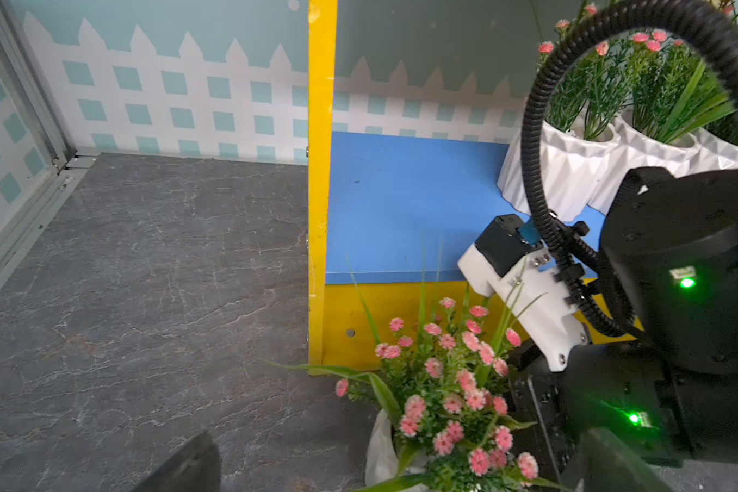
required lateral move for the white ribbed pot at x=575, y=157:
Right
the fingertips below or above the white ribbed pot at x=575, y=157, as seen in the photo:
Below
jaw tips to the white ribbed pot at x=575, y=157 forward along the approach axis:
25.3 cm
